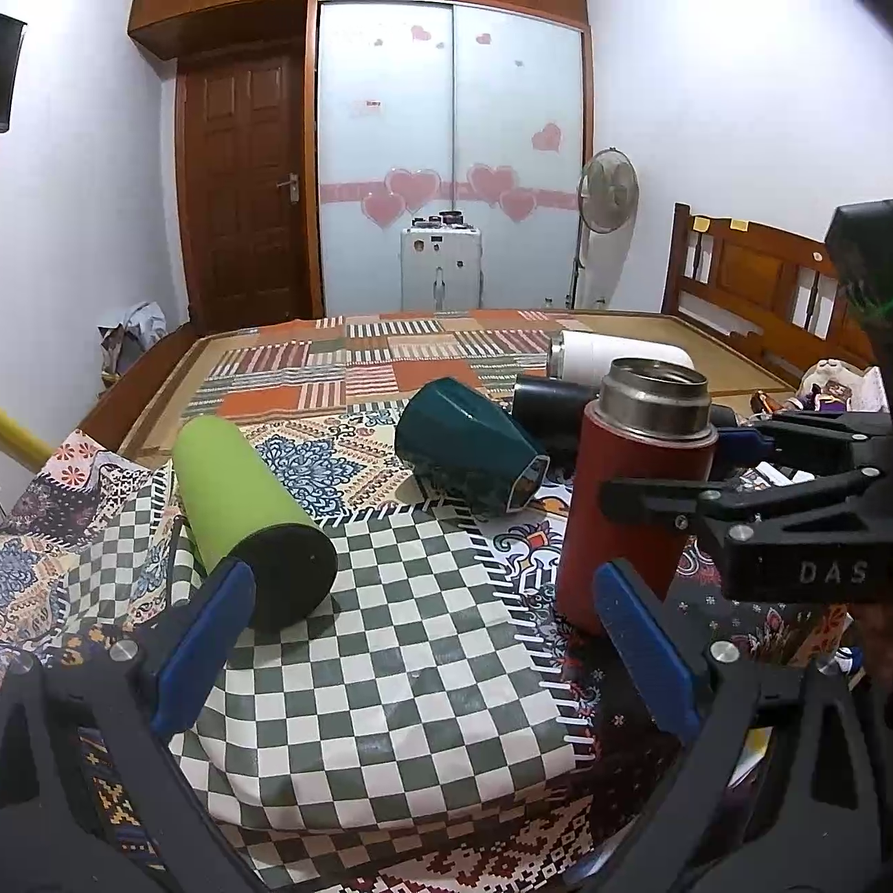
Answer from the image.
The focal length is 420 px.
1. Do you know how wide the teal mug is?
approximately 6.8 cm
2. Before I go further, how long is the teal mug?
approximately 10.0 cm
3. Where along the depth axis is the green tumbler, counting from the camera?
approximately 18.3 cm
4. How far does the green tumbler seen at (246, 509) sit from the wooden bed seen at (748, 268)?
approximately 166.1 cm
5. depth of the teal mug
approximately 25.3 cm
